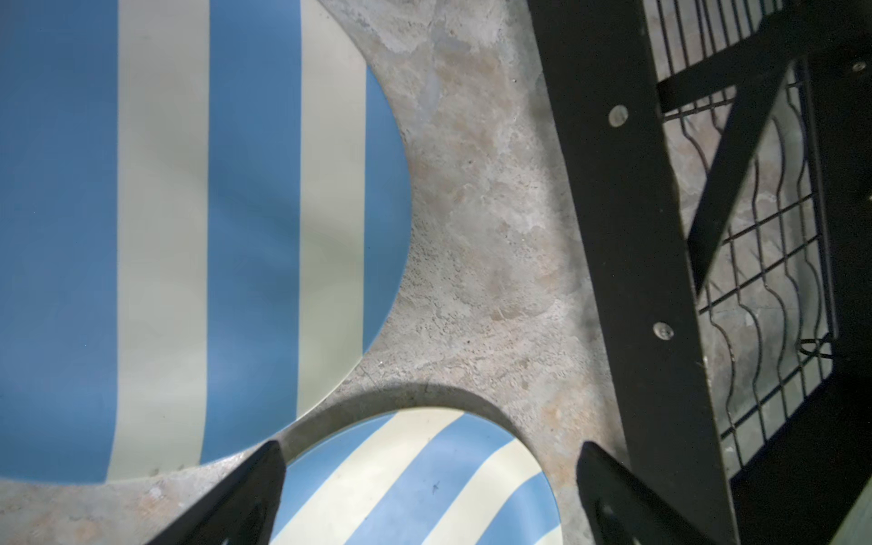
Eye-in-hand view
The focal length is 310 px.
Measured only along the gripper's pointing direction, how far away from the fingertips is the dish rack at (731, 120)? 5.7 cm
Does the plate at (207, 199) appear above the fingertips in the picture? yes
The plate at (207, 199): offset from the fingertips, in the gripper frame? left 9.3 cm, up 5.8 cm and forward 6.6 cm
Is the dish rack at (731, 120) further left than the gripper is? no
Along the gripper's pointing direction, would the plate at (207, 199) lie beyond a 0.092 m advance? no
